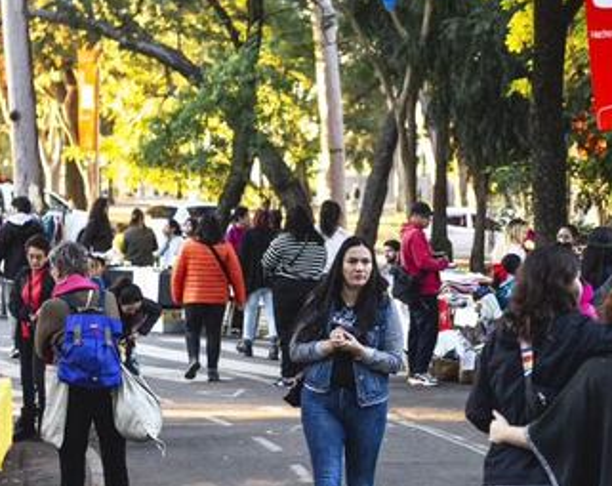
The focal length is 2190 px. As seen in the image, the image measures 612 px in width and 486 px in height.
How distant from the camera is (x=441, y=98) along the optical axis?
50.1 meters

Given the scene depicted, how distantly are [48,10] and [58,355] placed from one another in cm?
3790

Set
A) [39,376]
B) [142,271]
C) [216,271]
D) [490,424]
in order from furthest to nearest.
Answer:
1. [142,271]
2. [216,271]
3. [39,376]
4. [490,424]

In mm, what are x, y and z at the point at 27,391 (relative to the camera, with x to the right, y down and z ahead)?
(-2476, 1323, 19421)

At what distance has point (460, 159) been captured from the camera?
5415 centimetres

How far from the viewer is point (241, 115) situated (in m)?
43.0

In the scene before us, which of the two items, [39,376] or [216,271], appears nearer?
[39,376]

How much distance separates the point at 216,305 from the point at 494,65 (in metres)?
25.6

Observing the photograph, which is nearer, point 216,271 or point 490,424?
point 490,424

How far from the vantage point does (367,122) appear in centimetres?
7831

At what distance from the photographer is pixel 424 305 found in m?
25.2

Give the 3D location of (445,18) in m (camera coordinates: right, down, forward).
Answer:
(3.10, -5.01, 48.76)

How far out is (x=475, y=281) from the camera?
2754 cm

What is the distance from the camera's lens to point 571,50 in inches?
1736

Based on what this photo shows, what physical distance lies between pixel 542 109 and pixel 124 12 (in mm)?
25344

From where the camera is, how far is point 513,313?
8585mm

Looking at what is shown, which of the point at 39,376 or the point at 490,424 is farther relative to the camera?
the point at 39,376

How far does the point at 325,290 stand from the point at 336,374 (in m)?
0.45

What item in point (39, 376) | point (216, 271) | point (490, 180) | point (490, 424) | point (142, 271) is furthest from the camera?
point (490, 180)

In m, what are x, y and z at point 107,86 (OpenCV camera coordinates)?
(-6.78, -5.35, 74.79)

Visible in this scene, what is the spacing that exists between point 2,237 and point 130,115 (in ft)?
128

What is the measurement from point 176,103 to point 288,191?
145 inches

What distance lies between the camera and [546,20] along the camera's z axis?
27020 millimetres
